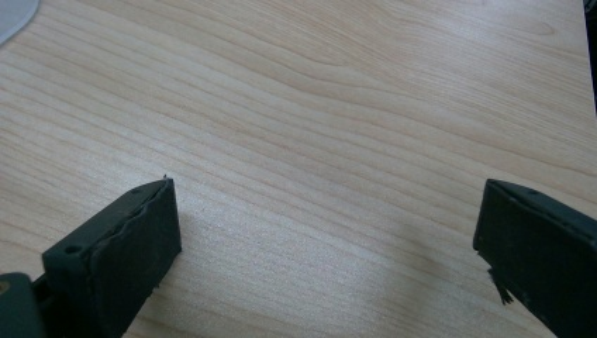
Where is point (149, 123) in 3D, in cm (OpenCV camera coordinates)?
(-5.5, -1.7, 11.3)

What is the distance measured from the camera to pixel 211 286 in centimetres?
9.3

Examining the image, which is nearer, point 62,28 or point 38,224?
point 38,224

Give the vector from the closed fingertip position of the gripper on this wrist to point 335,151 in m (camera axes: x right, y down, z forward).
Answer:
(0.006, -0.013, 0.008)

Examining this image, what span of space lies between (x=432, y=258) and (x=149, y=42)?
14.1cm

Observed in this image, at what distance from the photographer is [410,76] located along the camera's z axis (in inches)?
5.71

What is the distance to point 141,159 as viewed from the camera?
0.350 ft

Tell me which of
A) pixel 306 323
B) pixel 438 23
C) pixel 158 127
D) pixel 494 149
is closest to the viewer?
pixel 306 323

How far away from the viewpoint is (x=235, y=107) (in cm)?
12.2

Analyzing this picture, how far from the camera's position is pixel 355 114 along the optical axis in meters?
0.130

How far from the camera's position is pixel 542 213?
0.223 ft

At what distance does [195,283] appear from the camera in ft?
0.303

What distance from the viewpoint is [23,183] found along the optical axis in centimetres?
9.7

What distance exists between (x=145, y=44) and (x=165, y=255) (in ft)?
0.317

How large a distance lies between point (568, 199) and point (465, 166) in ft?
0.153

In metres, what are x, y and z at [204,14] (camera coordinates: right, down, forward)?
(-0.043, -0.072, 0.142)

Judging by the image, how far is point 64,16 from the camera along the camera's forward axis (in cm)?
12.8

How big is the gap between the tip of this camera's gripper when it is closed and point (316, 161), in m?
0.011

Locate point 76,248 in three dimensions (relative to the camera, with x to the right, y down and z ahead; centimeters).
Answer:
(-3.9, 1.4, 5.3)

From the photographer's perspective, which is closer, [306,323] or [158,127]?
[306,323]

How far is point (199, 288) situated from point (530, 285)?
87mm

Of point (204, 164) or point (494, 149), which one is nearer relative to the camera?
point (204, 164)

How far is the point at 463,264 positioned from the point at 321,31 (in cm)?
11.9

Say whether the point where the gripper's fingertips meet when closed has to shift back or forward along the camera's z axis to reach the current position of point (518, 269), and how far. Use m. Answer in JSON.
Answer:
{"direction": "back", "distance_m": 0.038}

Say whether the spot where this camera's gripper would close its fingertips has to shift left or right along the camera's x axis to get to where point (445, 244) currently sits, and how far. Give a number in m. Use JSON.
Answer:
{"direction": "right", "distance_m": 0.045}

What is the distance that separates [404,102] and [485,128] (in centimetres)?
3.9

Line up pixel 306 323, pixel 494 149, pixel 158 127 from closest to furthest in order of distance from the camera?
pixel 306 323, pixel 158 127, pixel 494 149
